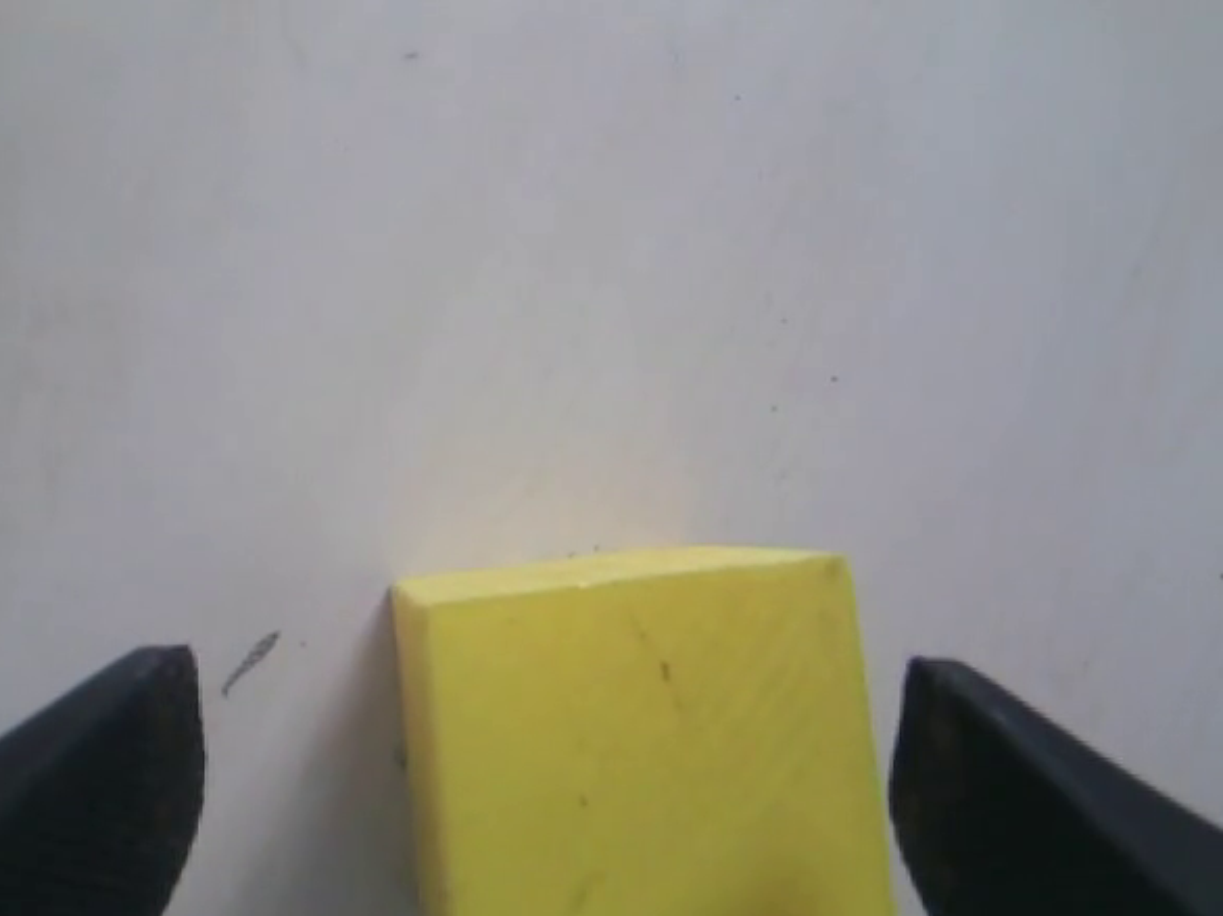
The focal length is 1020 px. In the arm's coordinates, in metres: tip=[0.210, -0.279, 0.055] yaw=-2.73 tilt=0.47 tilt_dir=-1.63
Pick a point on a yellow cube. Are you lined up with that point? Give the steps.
Yellow cube: pixel (639, 775)
Going straight down, the gripper lands at: (548, 713)
Gap right in the picture ≈ 0.012 m
Gap up in the picture ≈ -0.008 m
Picture right, in the arm's axes = (cos(yaw), sin(yaw)) = (cos(-2.73), sin(-2.73)) = (-0.916, -0.400)
Picture up, in the arm's axes = (-sin(yaw), cos(yaw)) = (0.400, -0.916)
Move = gap right · picture right + gap up · picture up = 0.012 · (-0.916, -0.400) + (-0.008) · (0.400, -0.916) = (-0.014, 0.003) m
New position = tip + move = (0.210, -0.279) + (-0.014, 0.003) = (0.196, -0.276) m
Length of the move = √((-0.014)² + 0.003²) = 0.014 m
Lined up (within 0.02 m)? 0.014 < 0.02, so yes
